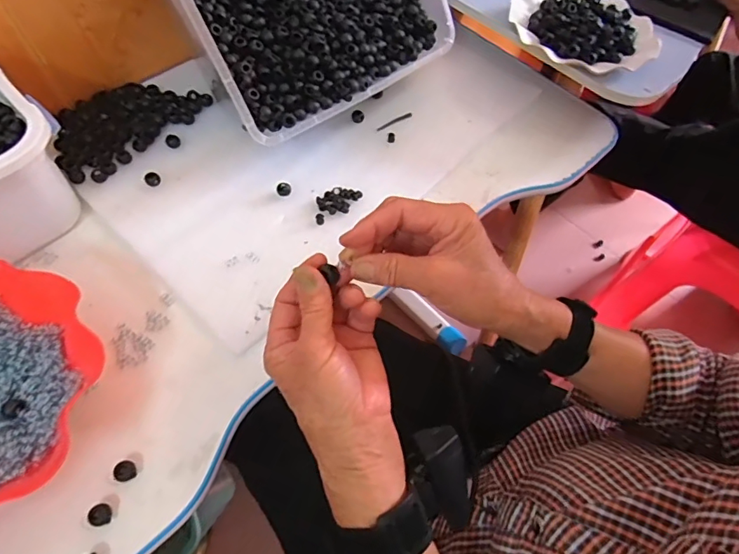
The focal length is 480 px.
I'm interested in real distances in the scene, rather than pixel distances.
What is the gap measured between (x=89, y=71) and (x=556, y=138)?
1.911 feet

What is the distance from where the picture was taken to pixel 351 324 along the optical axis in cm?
36.3

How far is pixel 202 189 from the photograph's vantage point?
558mm

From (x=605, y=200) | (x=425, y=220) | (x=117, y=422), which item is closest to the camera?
(x=425, y=220)

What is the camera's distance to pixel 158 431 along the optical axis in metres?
0.43

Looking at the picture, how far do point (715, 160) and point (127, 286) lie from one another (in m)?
0.81

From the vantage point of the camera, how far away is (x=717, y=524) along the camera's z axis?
22.3 cm

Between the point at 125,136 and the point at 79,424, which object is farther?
the point at 125,136

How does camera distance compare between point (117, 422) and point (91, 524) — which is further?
point (117, 422)

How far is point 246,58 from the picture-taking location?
0.51 m

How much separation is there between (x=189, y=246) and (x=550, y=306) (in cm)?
36.3

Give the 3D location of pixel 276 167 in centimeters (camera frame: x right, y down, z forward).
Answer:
(-10.7, -12.8, 56.3)

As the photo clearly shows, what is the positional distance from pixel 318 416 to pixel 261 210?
29.4 centimetres

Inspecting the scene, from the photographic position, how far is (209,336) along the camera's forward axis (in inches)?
18.60

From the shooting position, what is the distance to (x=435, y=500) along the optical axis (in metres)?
0.34

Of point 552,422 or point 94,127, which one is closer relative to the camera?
point 552,422

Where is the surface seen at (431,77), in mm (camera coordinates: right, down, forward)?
(84, -269, 633)

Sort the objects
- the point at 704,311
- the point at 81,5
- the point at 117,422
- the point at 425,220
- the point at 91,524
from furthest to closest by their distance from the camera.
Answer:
the point at 704,311, the point at 81,5, the point at 117,422, the point at 91,524, the point at 425,220

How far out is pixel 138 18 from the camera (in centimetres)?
59.8

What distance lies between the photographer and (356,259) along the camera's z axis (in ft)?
1.10

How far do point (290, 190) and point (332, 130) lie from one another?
0.11 m

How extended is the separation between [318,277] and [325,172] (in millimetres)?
257

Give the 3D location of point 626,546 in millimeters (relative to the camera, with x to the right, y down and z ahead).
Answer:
(157, 164, 287)
